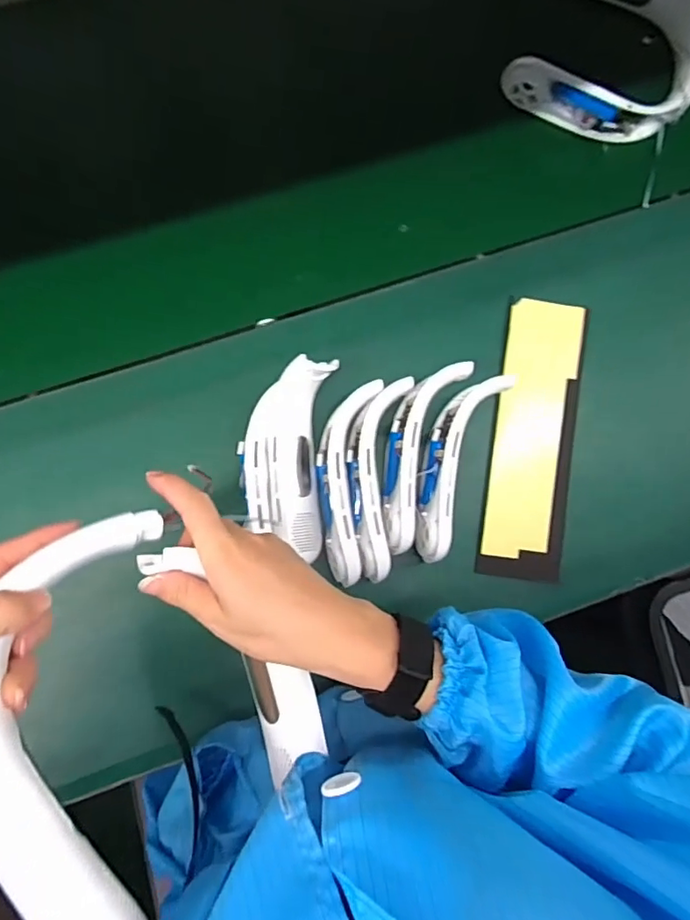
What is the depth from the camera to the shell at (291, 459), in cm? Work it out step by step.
Edges: (303, 354), (286, 543)
Real span parallel to the image plane ≈ 18.3 cm
Span in pixels = sqrt((303 - 286)^2 + (543 - 354)^2) = 190 px
Focal length ≈ 540 px
Distance from the camera = focal length * real span / span in pixels = 540 * 18.3 / 190 = 52.0 cm
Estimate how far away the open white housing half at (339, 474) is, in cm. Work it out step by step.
Edges: (367, 382), (345, 588)
Real span parallel to the image plane ≈ 20.7 cm
Span in pixels = sqrt((367 - 345)^2 + (588 - 382)^2) = 207 px
Distance from the camera = focal length * real span / span in pixels = 540 * 20.7 / 207 = 54.0 cm
